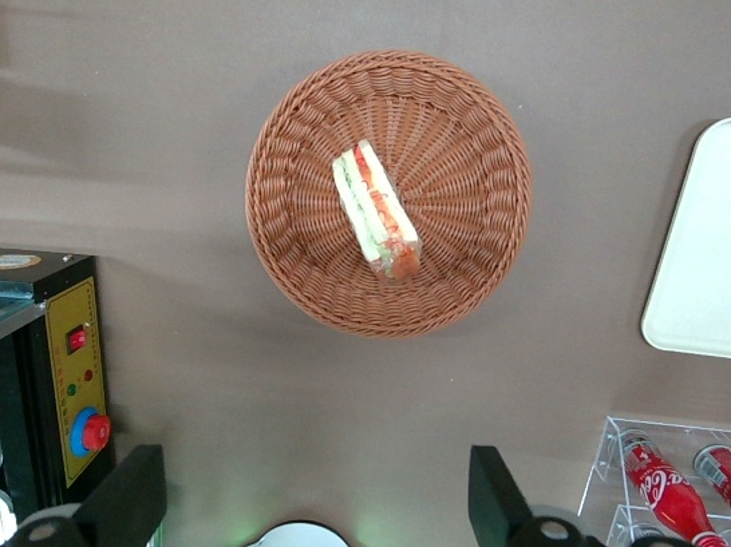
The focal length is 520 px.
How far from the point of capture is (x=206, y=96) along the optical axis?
567 mm

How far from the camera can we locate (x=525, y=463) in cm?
67.5

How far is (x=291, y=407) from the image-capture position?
666 mm

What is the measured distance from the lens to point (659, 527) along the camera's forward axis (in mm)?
602

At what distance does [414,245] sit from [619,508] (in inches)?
18.62

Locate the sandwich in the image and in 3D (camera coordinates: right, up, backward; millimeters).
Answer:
(374, 209), at (8, 60, -489)

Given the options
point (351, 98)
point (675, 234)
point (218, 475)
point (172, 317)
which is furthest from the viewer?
point (218, 475)

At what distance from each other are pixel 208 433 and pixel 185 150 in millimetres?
366

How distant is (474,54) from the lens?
545 mm

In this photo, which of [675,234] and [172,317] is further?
[172,317]

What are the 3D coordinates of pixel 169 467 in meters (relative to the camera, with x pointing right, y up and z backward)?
(-0.269, -0.266, -0.698)

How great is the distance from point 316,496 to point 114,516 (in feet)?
2.10

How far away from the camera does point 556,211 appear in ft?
1.92

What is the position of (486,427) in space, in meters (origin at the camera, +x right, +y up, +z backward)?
(0.156, -0.198, -0.663)

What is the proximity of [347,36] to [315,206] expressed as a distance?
0.18m

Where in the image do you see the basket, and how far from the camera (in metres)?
(477, 121), 0.533 metres

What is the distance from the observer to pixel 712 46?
53.5cm

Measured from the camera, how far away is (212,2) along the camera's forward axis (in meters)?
0.54
